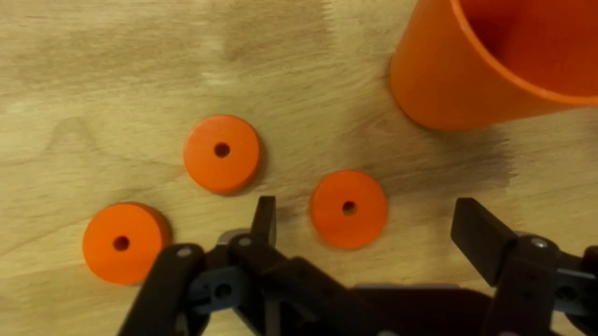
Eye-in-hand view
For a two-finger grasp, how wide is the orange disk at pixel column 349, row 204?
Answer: around 3.7 cm
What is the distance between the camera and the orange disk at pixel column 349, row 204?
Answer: around 16.6 cm
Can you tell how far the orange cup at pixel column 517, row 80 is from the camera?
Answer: around 9.4 cm
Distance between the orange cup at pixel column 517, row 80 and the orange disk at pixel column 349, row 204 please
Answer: around 9.0 cm
